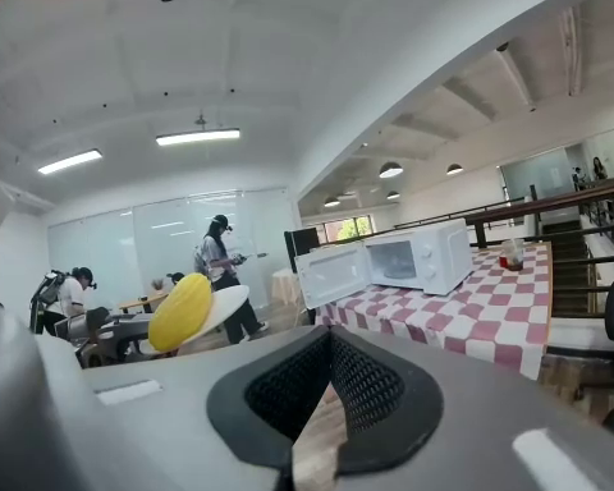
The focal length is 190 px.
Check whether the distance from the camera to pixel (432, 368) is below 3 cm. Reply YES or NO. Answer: NO
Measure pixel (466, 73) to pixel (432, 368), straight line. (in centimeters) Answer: I'd say 493.6 cm.
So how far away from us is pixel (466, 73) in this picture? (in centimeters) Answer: About 214.6 cm from the camera.
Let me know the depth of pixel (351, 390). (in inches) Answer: Pixel (351, 390) sits about 3.4 in away.
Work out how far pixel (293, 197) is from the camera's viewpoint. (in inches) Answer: About 164.0 in.
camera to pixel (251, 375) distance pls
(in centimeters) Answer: That's 6.9 cm.
